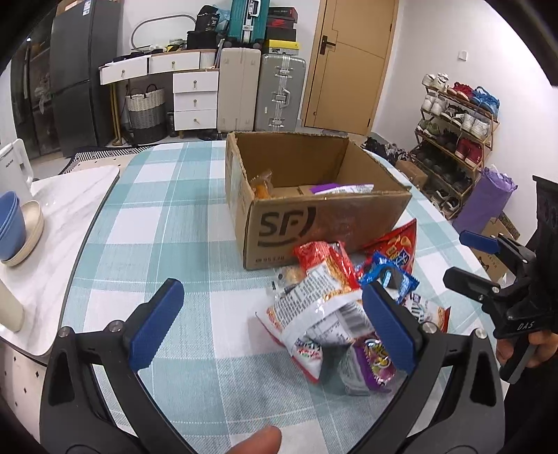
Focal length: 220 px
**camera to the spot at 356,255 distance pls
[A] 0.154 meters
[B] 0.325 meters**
B

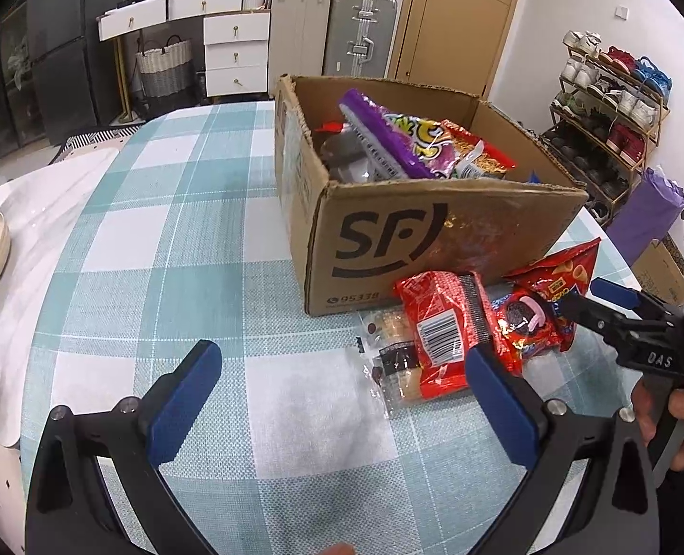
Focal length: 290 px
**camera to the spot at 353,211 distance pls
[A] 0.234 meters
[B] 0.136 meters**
B

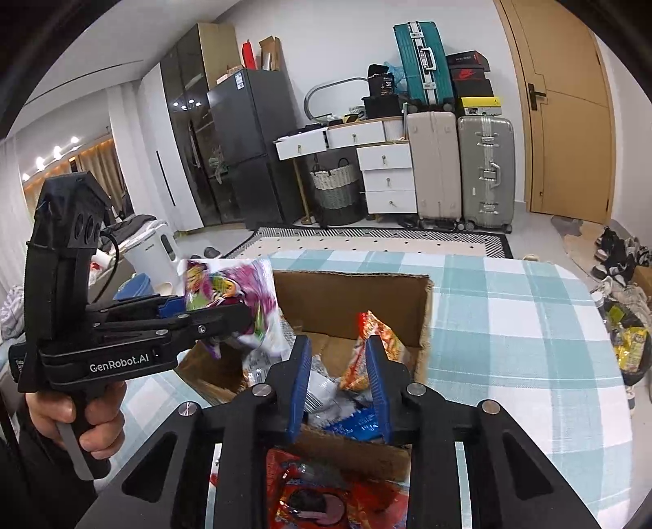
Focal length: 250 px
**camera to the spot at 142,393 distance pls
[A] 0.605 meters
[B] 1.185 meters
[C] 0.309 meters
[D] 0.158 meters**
C

